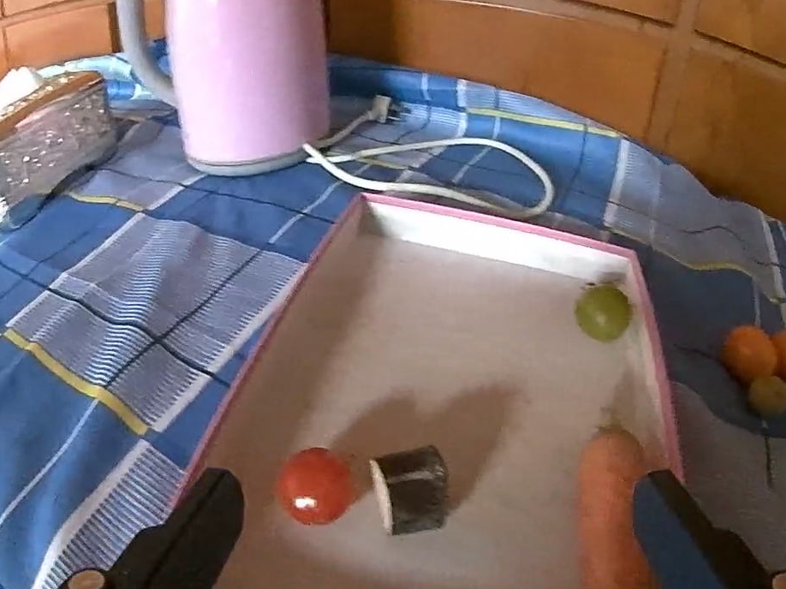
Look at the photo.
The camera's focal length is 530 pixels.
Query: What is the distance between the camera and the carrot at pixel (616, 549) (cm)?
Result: ~17.9 cm
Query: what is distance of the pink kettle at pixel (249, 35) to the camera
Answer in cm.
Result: ~35.8 cm
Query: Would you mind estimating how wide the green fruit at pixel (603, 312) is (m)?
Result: ~0.033 m
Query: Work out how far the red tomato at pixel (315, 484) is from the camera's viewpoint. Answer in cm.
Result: ~18.7 cm
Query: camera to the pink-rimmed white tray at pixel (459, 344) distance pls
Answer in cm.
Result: ~28.7 cm
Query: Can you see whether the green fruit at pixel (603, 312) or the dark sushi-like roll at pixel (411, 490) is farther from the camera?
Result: The green fruit
